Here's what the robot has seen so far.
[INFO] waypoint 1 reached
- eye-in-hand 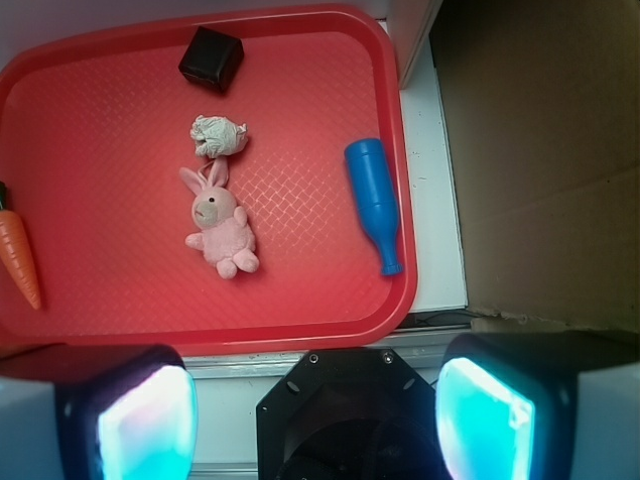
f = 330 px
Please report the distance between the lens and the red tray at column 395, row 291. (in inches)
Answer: 10.7
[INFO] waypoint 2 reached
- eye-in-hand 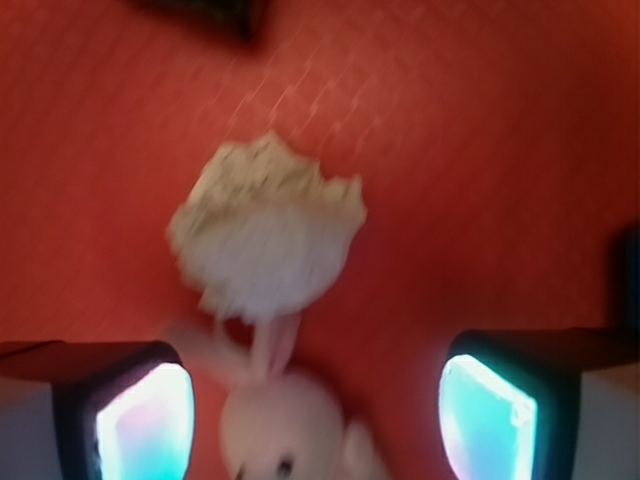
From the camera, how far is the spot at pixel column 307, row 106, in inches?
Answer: 3.7
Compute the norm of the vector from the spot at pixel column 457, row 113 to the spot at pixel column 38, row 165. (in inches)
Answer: 5.1
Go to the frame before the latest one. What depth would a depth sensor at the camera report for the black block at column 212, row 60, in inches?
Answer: 11.0
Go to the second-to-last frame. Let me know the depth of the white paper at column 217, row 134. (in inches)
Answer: 10.1
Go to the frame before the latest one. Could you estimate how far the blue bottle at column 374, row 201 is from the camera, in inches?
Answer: 10.2
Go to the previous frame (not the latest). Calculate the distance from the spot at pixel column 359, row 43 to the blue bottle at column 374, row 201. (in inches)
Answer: 6.1
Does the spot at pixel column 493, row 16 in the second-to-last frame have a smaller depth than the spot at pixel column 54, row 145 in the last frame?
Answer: Nope
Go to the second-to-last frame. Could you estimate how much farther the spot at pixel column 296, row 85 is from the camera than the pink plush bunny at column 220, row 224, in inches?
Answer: 1.8
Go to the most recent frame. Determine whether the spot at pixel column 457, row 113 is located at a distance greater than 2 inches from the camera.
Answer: Yep
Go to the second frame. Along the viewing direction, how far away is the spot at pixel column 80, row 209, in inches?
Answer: 3.9
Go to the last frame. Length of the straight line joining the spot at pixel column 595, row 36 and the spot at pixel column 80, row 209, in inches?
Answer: 6.6
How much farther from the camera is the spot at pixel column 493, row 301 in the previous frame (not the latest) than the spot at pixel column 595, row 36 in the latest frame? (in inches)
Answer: 6.0
